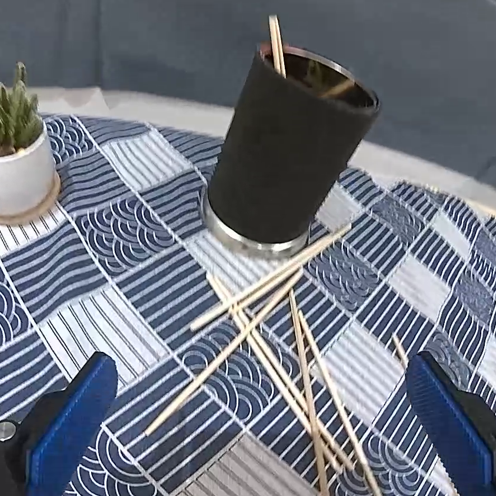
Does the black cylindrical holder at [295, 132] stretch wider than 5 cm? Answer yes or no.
Yes
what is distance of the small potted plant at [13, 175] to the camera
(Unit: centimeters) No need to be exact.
23
